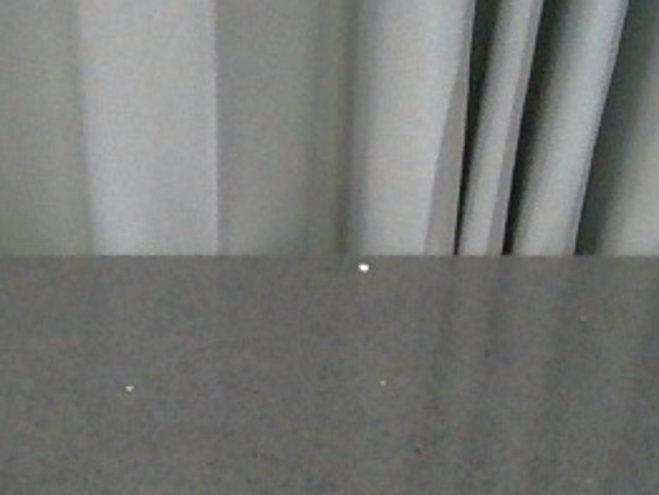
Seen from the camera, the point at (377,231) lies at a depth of 28 inches.
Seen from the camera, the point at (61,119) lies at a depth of 27 inches.
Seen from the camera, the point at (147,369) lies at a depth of 23 inches.
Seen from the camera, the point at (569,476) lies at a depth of 20 inches.
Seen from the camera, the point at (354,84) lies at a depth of 27 inches.
